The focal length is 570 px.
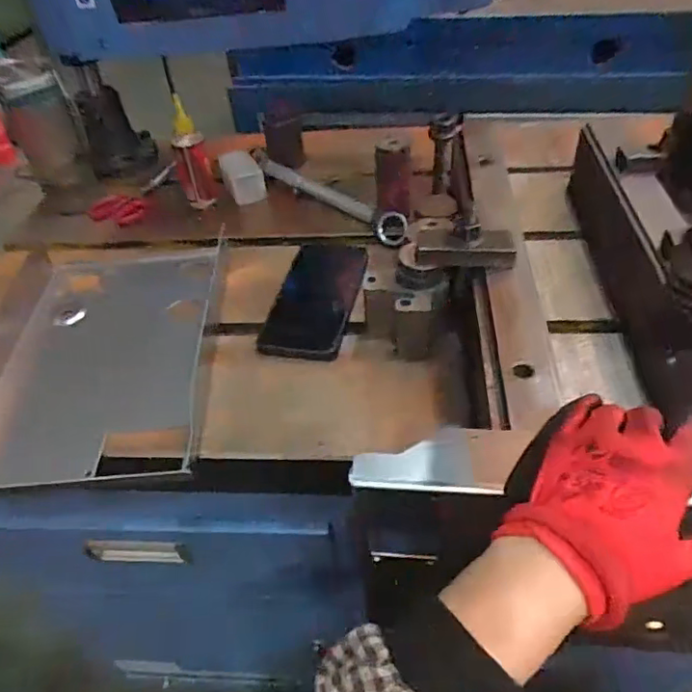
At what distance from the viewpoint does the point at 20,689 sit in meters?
0.89

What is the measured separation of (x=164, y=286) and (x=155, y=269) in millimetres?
24

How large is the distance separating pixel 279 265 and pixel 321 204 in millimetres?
151

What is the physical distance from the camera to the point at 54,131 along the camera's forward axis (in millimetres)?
772

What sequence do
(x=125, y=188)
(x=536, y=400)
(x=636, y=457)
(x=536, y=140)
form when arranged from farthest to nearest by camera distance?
(x=125, y=188)
(x=536, y=140)
(x=536, y=400)
(x=636, y=457)

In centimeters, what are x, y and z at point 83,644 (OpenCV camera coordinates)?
(-41.5, 47.2, 89.9)

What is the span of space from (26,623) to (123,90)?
807 mm

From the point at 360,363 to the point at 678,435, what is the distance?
0.27 meters

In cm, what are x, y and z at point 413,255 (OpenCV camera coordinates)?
(5.8, -7.8, 48.9)

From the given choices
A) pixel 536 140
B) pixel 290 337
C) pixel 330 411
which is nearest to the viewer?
pixel 330 411

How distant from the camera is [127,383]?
0.63 metres

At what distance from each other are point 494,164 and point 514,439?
357 mm

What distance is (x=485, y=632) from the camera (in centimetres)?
25.7

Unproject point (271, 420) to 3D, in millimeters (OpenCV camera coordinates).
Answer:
(-66, 66, 498)

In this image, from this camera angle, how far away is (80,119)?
80.2cm

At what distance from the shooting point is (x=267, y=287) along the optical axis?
0.61 metres

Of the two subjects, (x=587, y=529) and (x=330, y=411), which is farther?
(x=330, y=411)

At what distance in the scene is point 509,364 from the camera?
403 millimetres

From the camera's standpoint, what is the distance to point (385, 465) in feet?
1.15

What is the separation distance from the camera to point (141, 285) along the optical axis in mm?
667

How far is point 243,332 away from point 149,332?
146 mm

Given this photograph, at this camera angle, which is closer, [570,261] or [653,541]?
[653,541]

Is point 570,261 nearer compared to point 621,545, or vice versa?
point 621,545
